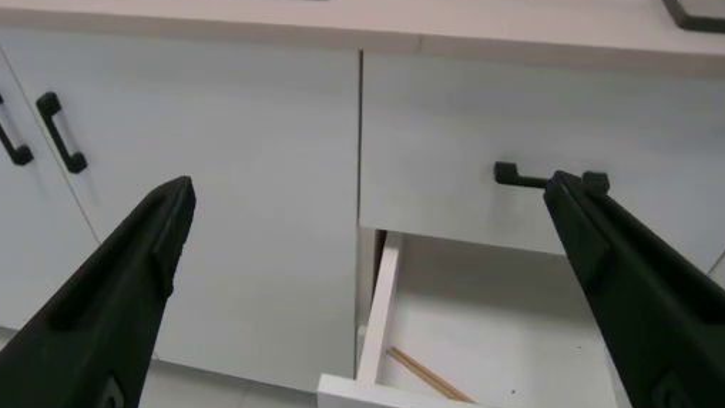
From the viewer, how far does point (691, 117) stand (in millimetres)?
409

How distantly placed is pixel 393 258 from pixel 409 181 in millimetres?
112

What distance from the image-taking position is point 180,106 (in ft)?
1.593

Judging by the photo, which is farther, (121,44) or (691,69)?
(121,44)

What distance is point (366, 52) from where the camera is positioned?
0.415m

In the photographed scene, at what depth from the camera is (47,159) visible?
1.877 ft

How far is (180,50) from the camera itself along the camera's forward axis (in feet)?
1.452

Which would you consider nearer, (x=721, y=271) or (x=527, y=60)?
(x=527, y=60)

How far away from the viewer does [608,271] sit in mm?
107

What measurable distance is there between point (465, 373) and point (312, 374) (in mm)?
291

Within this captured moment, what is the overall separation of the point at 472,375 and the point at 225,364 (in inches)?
17.86

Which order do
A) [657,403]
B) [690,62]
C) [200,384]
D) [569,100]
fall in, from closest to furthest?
[657,403]
[690,62]
[569,100]
[200,384]

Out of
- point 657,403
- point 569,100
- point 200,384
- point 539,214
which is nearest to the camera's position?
point 657,403

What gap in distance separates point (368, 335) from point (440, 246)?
0.309 metres

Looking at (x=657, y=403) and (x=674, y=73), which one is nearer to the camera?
(x=657, y=403)

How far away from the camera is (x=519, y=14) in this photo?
16.60 inches

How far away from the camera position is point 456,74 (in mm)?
418

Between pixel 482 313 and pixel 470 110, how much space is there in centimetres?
35.2

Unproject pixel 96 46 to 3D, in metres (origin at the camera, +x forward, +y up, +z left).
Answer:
(0.455, 0.158, 0.268)

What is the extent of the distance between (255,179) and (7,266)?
0.547 meters

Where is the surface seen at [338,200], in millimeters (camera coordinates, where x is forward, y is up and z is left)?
(534, 4, 30)

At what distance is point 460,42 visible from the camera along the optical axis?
383 mm

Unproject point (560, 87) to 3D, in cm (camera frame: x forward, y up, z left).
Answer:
(41.0, 9.9, -16.8)
